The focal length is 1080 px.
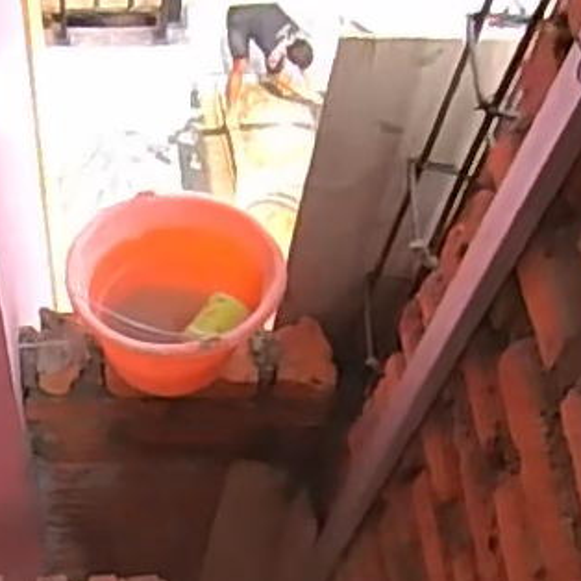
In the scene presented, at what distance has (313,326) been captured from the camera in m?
1.49

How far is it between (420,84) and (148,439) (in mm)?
751

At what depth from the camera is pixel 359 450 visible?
1.37 m

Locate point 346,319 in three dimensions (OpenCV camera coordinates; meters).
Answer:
(0.074, 0.039, 1.468)

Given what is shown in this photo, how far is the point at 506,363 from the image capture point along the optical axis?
2.889ft

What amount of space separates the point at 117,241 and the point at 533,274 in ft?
2.21

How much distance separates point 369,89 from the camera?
1.16 m

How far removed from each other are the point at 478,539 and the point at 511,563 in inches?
3.36

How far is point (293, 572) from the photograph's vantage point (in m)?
1.79

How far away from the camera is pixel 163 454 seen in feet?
5.62

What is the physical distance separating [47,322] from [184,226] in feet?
0.79

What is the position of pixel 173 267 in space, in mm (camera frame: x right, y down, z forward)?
(-150, -29, 1372)

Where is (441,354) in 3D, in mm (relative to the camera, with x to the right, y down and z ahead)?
(133, 58, 988)

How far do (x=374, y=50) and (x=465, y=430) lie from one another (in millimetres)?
396

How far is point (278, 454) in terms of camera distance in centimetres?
164.8

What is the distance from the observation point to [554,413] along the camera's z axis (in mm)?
789

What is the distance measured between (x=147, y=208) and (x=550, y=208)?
27.02 inches

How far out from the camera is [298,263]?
138.9cm
